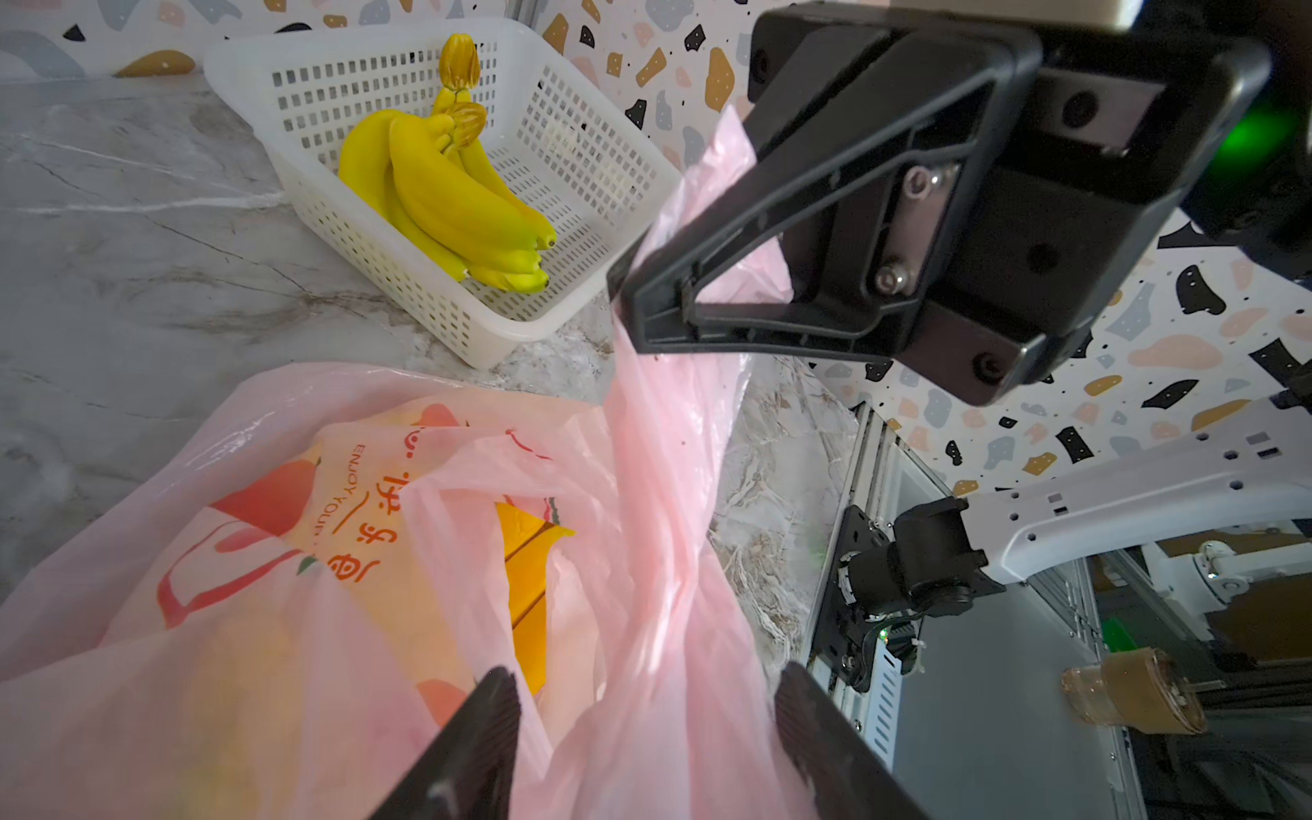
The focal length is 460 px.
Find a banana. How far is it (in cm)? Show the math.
Location: (462, 214)
Endpoints: (427, 232), (477, 182)
Span in pixels = sqrt((477 - 427)^2 + (232 - 182)^2) = 71 px
Actual span ≈ 5.8 cm
Distance from the camera = focal length * actual span / span in pixels = 460 * 5.8 / 71 = 37.6 cm
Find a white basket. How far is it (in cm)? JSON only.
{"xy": [303, 83], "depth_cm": 33.3}
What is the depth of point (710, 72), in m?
0.595
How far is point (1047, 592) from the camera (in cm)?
77.8
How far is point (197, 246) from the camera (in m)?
0.327
